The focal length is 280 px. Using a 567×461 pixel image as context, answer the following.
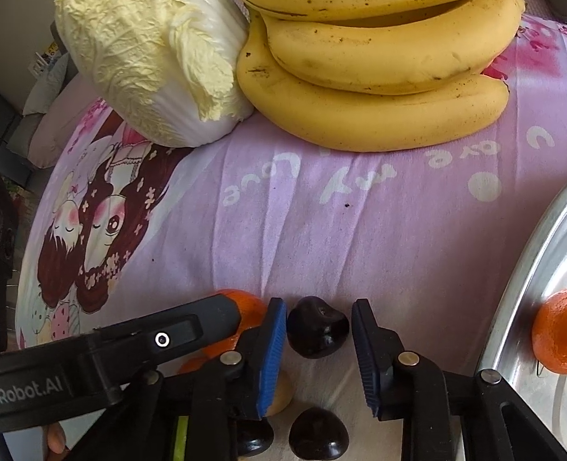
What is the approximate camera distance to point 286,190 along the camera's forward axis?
0.165 metres

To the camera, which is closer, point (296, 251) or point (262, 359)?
point (262, 359)

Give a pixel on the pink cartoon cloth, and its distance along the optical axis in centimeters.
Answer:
[356, 231], 14.0 centimeters

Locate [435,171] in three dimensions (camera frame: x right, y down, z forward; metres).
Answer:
(0.082, -0.032, 0.132)

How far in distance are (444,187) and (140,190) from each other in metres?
0.248

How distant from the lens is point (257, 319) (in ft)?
0.426

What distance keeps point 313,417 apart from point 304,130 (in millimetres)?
152

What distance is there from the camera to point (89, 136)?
358 mm

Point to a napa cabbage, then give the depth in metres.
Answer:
[149,37], 0.101 metres

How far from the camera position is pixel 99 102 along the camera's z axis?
0.426 m

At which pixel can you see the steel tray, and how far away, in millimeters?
[537,240], 73 millimeters

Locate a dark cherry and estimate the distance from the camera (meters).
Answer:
(318,335), 0.114 meters

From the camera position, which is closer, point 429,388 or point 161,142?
point 429,388

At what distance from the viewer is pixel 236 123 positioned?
0.654 ft

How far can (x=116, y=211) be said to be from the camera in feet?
0.807

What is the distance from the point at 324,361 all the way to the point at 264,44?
0.596 feet

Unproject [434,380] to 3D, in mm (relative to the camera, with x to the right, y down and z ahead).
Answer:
(41, 43, 61)

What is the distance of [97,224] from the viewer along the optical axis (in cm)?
25.8

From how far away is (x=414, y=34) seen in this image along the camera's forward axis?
0.098m

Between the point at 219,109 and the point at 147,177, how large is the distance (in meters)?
0.143
